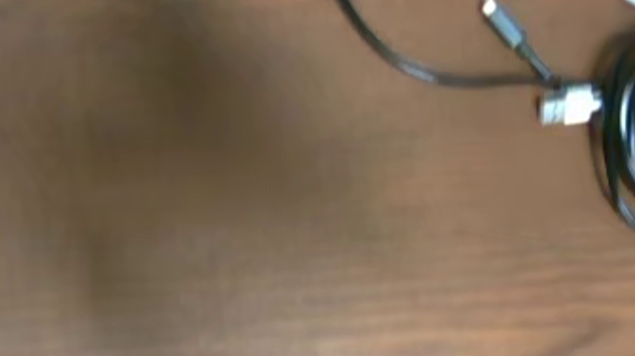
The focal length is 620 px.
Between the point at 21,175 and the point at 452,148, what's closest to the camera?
The point at 21,175.

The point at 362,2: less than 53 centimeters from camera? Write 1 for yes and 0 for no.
1

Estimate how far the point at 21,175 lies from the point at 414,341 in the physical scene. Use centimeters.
About 19.2 centimeters.

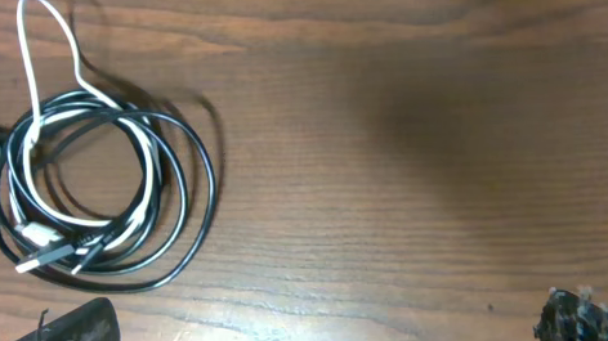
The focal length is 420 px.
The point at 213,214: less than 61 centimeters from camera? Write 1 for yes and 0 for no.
1

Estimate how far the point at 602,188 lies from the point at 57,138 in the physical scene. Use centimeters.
About 34.3 centimeters.

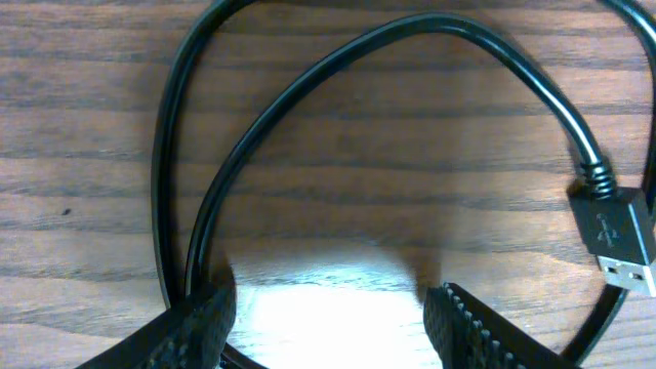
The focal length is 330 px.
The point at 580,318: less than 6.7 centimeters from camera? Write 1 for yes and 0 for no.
0

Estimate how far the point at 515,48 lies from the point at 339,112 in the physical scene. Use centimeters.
About 4.7 centimeters.

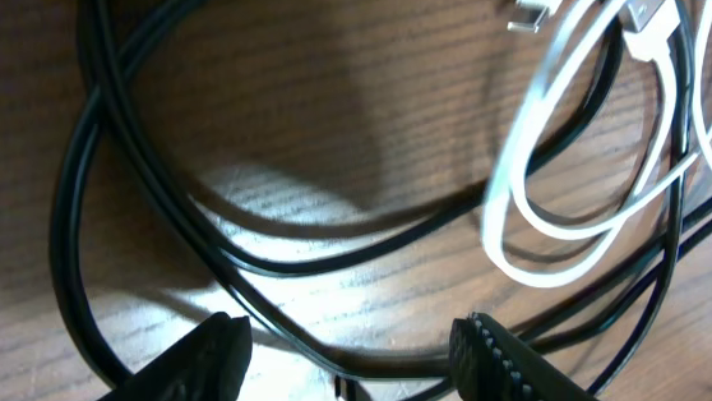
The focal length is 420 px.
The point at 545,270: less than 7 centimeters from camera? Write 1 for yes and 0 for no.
0

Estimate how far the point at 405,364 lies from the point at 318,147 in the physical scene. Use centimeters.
About 8.8 centimeters.

